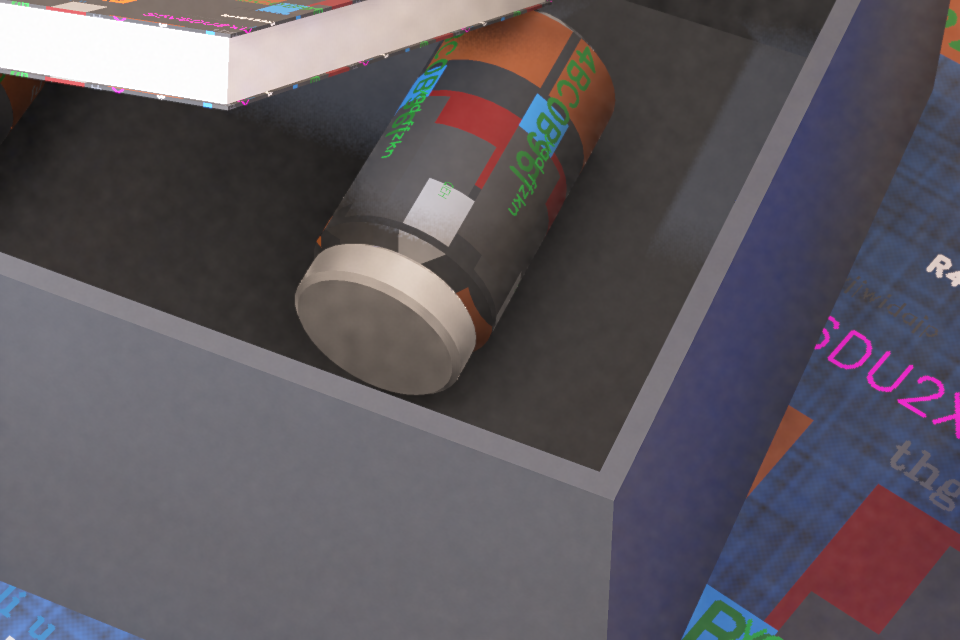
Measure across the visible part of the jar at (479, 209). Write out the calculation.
Real span ~ 6.0 cm
Endpoints: (372, 151), (540, 243)
Span in pixels = sqrt((540 - 372)**2 + (243 - 151)**2) = 192 px
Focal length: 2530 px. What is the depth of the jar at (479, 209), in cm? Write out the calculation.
Distance = focal length * real span / span in pixels = 2530 * 6.0 / 192 = 79.1 cm
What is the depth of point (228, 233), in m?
0.837
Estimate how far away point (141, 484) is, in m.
0.672
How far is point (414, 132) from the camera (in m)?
0.785
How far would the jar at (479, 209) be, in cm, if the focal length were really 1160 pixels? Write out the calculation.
Distance = focal length * real span / span in pixels = 1160 * 6.0 / 192 = 36.2 cm
